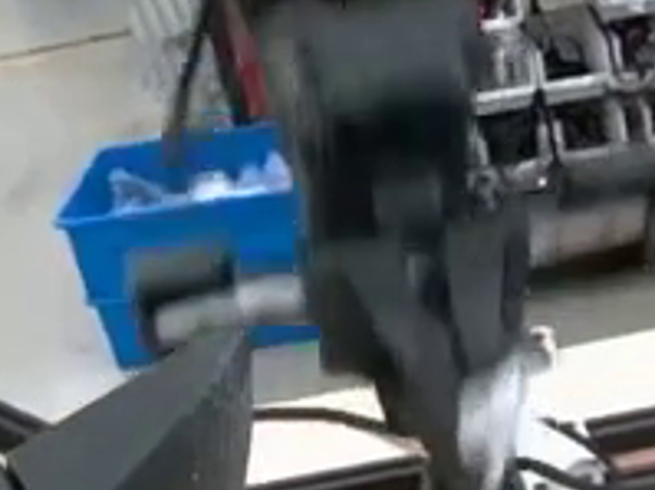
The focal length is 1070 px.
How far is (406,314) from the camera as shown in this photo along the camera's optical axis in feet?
1.09

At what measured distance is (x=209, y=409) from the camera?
0.09 m

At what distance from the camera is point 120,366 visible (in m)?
2.45

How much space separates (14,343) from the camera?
2.66 metres

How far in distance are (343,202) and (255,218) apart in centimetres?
195.8

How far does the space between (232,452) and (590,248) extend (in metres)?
0.29

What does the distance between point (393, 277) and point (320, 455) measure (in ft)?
1.55

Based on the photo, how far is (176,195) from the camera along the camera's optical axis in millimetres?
2532

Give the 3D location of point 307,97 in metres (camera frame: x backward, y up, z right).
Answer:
(-0.331, 0.046, -0.006)

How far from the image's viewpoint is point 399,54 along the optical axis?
12.49 inches

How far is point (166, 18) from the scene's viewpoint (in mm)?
2676

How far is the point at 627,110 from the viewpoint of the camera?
7.318 feet

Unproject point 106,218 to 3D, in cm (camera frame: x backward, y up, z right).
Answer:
(-231.8, 5.9, -46.6)

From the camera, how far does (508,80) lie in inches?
87.43

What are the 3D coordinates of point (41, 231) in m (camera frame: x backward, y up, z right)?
(-3.194, 0.043, -0.832)
